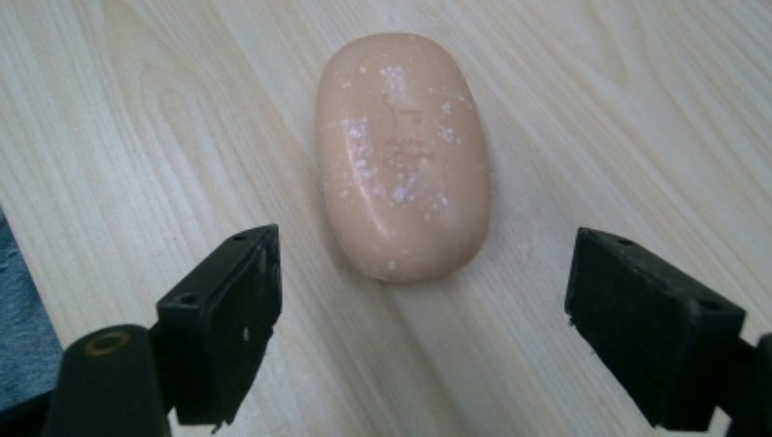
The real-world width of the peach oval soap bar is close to 0.058m.
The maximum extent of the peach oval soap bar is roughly 0.090m.
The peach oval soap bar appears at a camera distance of 0.129m.
